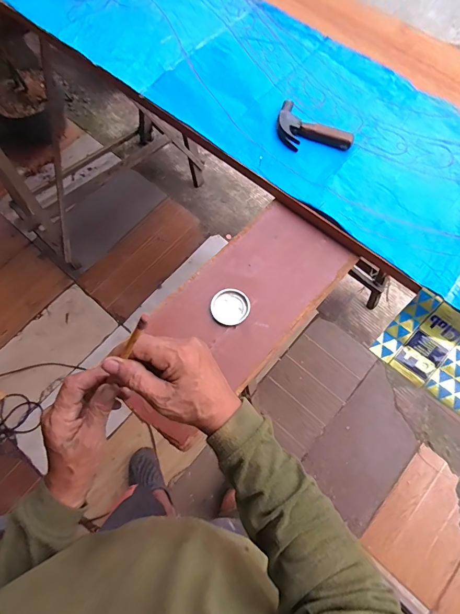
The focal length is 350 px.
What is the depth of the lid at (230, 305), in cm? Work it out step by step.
Edges: (209, 307), (250, 307)
Physical span ≈ 7.0 cm
Apparent span = 250 − 209 = 41 px
Depth = focal length × physical span ÷ apparent span = 350 × 7.0 ÷ 41 = 59.8 cm
